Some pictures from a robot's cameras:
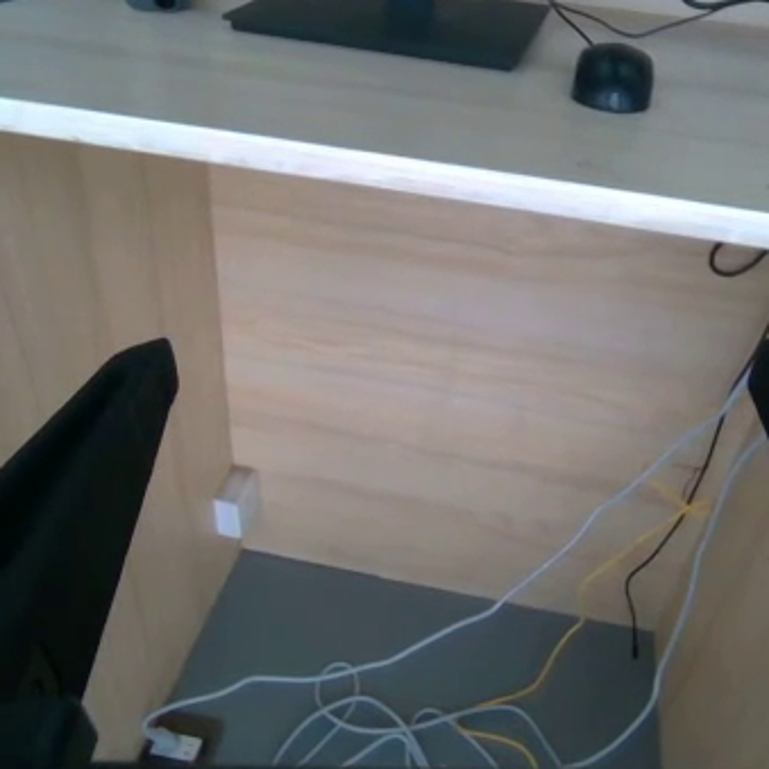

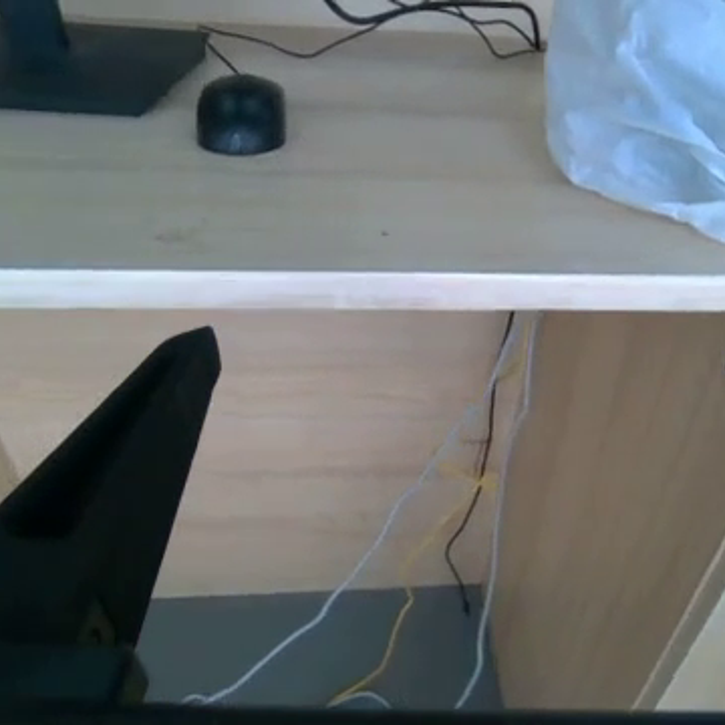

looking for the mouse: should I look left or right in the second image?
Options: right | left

left

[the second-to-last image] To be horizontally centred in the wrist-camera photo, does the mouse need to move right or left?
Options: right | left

left

